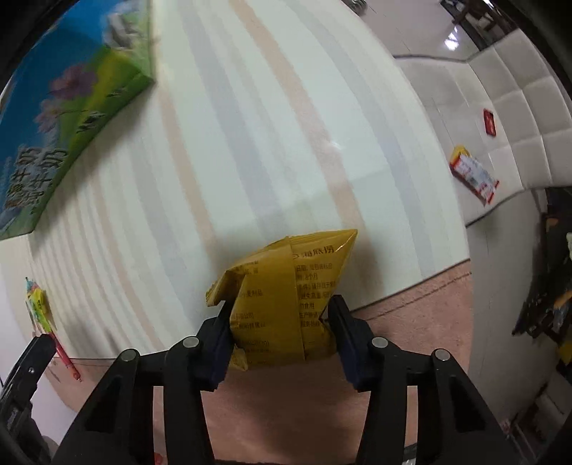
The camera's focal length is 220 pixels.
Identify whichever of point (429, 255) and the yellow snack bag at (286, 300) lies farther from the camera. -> point (429, 255)
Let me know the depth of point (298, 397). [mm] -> 162 mm
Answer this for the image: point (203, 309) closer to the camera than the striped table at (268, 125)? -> no
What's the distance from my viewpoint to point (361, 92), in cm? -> 11.8 cm
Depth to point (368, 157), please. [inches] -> 4.9 in
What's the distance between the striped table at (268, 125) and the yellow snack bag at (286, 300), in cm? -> 10.8 cm
